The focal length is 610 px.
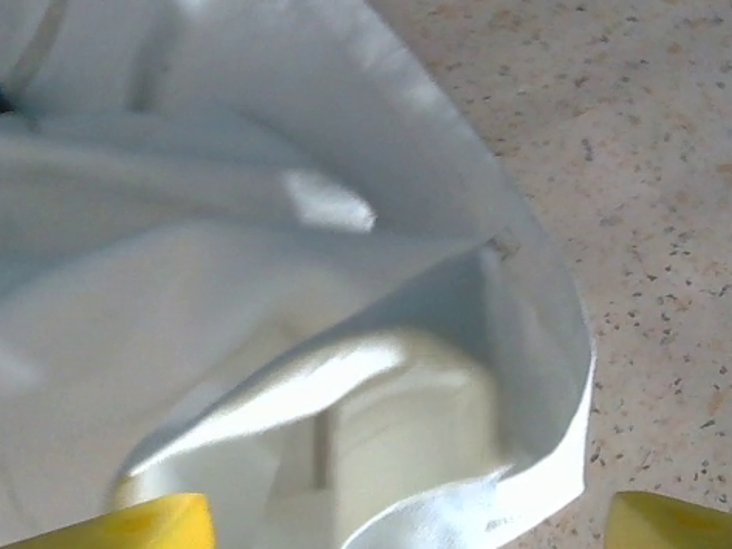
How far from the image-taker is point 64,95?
26.0 centimetres

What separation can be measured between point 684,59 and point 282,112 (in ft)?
0.47

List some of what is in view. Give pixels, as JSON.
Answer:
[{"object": "shirt", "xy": [212, 231]}]

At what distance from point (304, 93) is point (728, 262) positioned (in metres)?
0.16

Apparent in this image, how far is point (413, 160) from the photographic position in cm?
21.9

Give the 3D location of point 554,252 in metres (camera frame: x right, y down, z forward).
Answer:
(0.064, -0.007, 0.204)

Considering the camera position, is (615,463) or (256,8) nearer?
(615,463)

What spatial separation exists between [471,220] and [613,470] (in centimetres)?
9.7

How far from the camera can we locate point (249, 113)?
9.34 inches

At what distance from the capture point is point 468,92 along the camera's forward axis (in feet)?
0.71

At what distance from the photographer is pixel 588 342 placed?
7.75 inches

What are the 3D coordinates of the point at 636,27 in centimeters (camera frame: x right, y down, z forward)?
(9.2, -8.4, 20.2)

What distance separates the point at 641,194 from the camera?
0.649ft

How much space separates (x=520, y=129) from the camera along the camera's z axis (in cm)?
21.0

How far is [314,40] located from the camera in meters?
0.23

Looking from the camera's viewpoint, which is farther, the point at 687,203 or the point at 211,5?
the point at 211,5

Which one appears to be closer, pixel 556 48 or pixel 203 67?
pixel 556 48

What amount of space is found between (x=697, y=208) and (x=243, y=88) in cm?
16.9
